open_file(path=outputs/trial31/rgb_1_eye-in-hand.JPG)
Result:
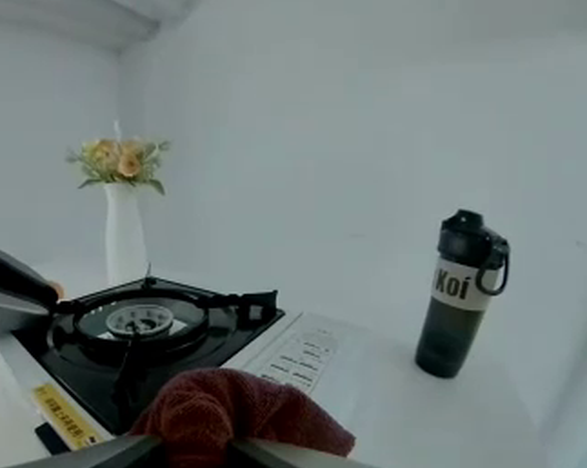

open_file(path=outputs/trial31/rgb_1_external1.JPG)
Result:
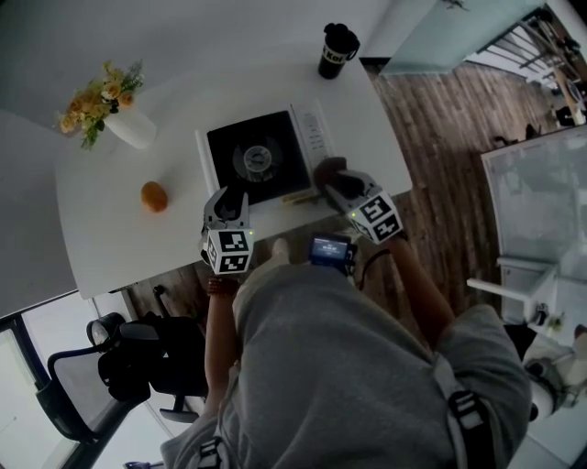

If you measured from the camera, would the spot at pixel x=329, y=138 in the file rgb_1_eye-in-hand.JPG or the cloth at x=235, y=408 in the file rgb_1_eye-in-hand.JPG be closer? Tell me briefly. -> The cloth at x=235, y=408 in the file rgb_1_eye-in-hand.JPG is nearer the lens.
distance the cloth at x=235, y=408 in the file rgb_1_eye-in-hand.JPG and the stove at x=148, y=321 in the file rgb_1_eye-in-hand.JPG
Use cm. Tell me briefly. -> approx 18.6 cm
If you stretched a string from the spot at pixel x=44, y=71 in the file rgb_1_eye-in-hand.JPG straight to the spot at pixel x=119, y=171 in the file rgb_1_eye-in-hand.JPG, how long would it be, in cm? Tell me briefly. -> Around 118.3 cm.
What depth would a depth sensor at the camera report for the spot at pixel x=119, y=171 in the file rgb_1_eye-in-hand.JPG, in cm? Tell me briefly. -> It's about 47.7 cm away.
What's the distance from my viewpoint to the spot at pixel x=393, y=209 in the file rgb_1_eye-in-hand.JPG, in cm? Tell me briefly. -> About 95.9 cm from the camera.
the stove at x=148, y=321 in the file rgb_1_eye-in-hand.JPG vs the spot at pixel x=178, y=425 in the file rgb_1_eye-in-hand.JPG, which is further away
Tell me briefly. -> That would be the stove at x=148, y=321 in the file rgb_1_eye-in-hand.JPG.
